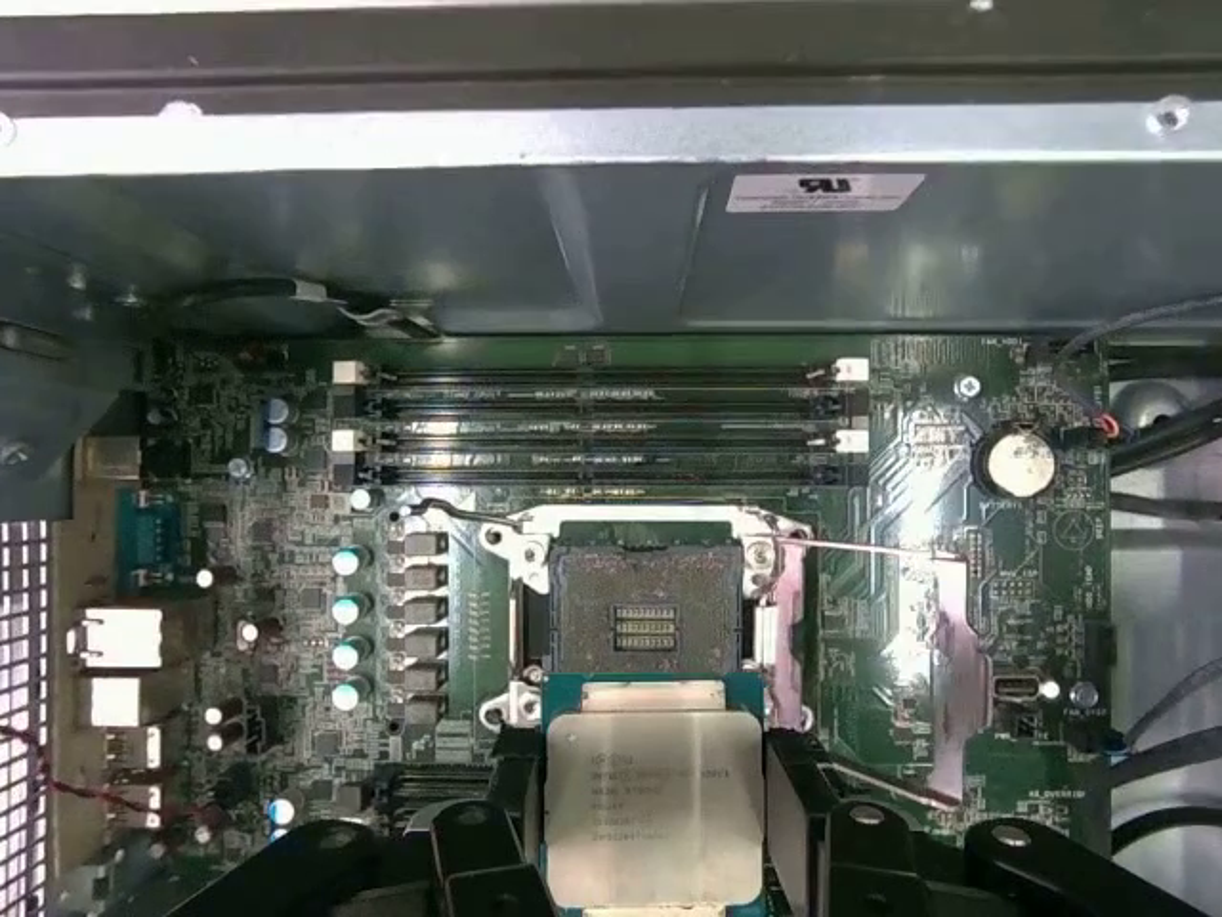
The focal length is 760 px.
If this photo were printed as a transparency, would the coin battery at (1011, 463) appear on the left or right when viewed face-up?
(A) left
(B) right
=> B
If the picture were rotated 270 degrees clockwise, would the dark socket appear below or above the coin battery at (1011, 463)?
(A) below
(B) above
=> A
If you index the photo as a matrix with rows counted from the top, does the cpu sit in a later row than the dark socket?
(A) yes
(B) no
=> A
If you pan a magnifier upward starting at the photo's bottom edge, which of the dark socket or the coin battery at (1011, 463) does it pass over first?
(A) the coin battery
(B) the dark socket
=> B
